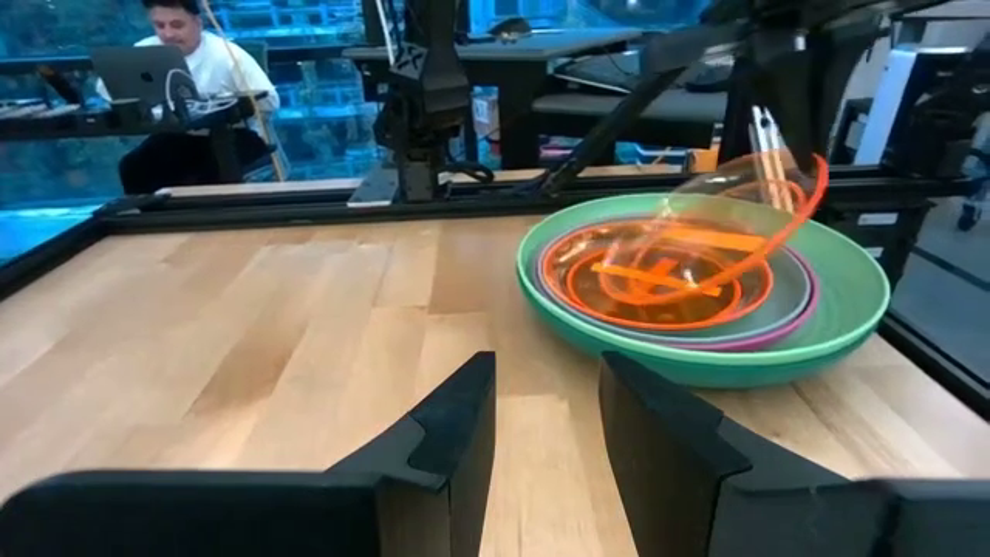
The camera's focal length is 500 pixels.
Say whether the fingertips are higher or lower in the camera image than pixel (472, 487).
Higher.

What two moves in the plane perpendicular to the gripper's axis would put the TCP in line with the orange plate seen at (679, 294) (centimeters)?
Right by 11.0 cm, then down by 6.6 cm.

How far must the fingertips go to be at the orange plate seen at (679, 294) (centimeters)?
Roughly 25.3 cm.

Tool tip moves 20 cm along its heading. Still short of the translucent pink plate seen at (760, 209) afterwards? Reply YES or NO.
YES.

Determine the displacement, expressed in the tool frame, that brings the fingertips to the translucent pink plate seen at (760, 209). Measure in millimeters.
Right by 206 mm, then down by 28 mm, then forward by 316 mm.

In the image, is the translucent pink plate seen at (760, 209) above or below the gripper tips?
Above.

